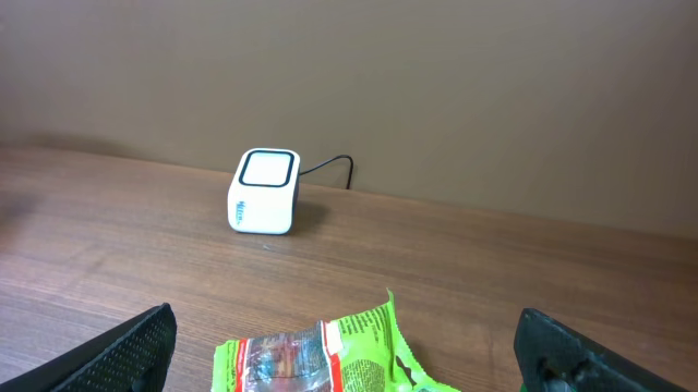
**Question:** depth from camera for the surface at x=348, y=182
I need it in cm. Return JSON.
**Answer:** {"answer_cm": 65.2}

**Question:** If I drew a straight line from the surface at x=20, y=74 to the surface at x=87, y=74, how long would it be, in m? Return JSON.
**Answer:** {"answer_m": 0.170}

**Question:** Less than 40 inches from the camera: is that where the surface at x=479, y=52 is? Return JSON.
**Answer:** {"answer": true}

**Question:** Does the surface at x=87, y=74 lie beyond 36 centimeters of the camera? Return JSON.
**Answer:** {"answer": true}

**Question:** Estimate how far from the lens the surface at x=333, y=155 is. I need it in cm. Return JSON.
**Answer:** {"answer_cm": 63.6}

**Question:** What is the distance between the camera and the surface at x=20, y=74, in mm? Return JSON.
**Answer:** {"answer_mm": 722}

